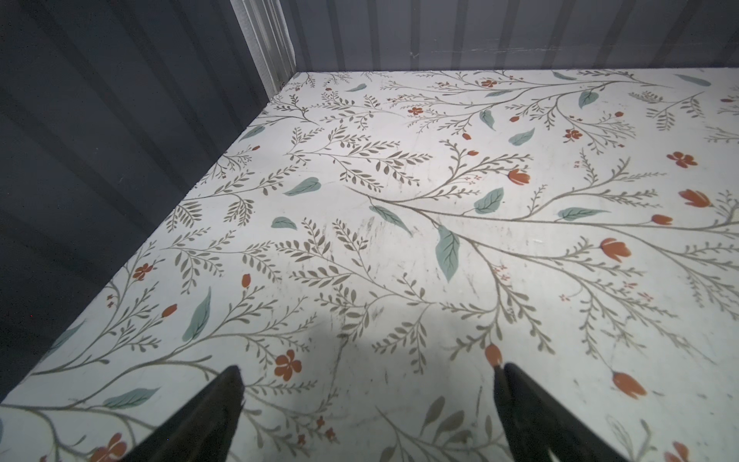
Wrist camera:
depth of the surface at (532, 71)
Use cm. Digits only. 29.3
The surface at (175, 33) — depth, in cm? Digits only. 29.3
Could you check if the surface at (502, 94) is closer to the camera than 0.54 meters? Yes
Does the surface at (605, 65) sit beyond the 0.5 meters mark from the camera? No
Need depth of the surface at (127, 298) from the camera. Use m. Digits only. 0.179
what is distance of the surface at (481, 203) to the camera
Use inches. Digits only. 7.5
